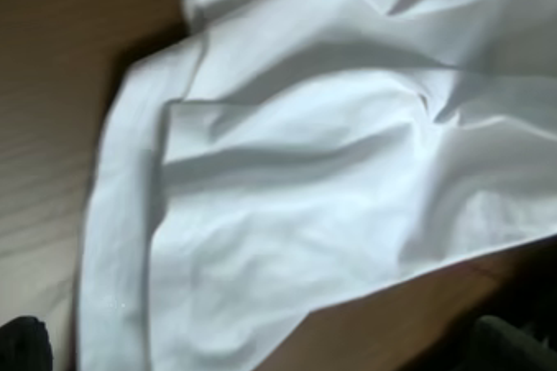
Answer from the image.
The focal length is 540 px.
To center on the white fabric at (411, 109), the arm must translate right.
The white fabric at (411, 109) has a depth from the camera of 11.8 in.
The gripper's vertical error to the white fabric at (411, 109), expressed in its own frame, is 1.4 in down.
